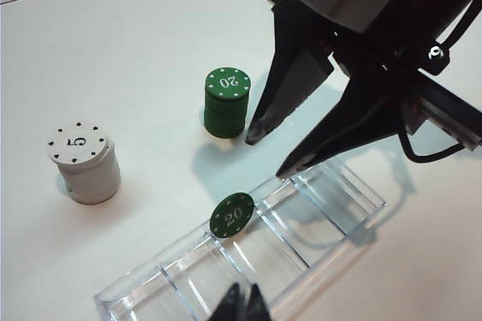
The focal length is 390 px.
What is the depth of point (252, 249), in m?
0.294
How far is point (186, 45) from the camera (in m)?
0.430
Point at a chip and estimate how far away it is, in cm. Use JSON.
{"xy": [231, 216], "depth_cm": 28.4}
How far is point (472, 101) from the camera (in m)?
0.440
